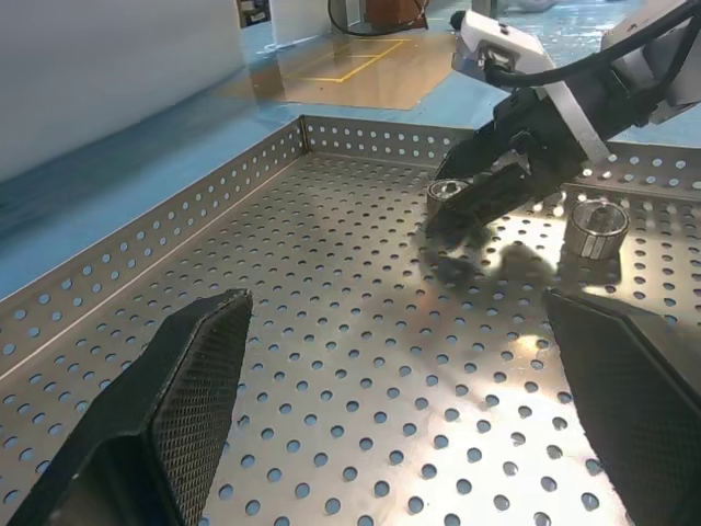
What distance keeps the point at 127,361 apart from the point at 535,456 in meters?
0.221

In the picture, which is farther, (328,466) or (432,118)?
(432,118)

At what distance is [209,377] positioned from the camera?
0.076 metres

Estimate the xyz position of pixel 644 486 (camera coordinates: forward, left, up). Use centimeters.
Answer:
(6.8, -4.8, -3.6)

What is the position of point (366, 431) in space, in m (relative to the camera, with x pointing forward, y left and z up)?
(0.196, -0.008, -0.077)

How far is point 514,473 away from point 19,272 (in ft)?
1.233

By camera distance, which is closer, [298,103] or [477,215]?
[477,215]

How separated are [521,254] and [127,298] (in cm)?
27.0

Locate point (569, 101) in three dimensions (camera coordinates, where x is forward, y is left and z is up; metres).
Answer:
(0.232, -0.120, 0.089)

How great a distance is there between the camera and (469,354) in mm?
225

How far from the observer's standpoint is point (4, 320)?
0.245m

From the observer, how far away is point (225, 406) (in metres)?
0.084

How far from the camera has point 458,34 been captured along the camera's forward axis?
0.778ft

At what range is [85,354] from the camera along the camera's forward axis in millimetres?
256

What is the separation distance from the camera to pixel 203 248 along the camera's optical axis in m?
0.332

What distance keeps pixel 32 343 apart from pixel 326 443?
0.199 meters

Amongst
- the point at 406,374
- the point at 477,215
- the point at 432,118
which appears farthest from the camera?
the point at 432,118

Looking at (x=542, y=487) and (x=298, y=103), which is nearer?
(x=542, y=487)

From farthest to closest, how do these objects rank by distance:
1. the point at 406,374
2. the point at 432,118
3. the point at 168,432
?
the point at 432,118
the point at 406,374
the point at 168,432

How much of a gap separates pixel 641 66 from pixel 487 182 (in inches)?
3.86

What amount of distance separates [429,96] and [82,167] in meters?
0.434

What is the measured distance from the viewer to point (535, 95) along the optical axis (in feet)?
0.822

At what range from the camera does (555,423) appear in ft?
0.619
